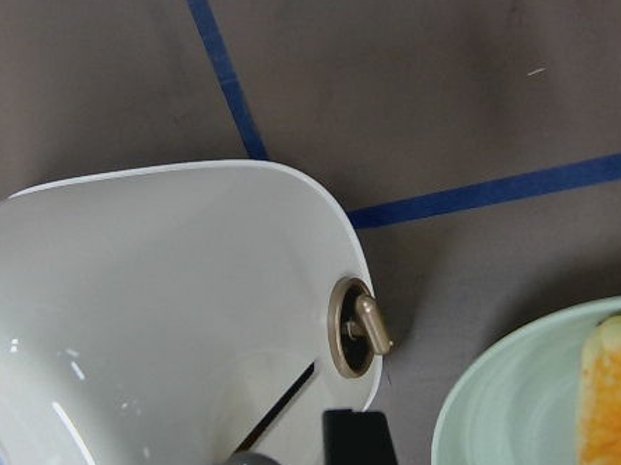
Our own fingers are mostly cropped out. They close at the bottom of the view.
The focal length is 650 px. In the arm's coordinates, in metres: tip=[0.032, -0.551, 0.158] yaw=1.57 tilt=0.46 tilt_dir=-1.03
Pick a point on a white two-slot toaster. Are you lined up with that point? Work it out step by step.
White two-slot toaster: pixel (117, 320)
Where the gripper would land: (459, 254)
Error right in the picture ≈ -0.066 m
Error up in the picture ≈ 0.026 m (measured in the arm's xy plane; from this camera angle, the point appears below the landing spot)
Picture right, in the arm's axes = (cos(yaw), sin(yaw)) = (cos(1.57), sin(1.57)) = (0.001, 1.000)
Picture up, in the arm's axes = (-sin(yaw), cos(yaw)) = (-1.000, 0.001)
Move = error right * picture right + error up * picture up = -0.066 * (0.001, 1.000) + 0.026 * (-1.000, 0.001) = (-0.026, -0.066) m
Goal = tip + move = (0.032, -0.551) + (-0.026, -0.066) = (0.006, -0.617) m
Length of the move = sqrt((-0.026)^2 + (-0.066)^2) = 0.071 m
Lined up (within 0.02 m)? 0.071 >= 0.02, so no
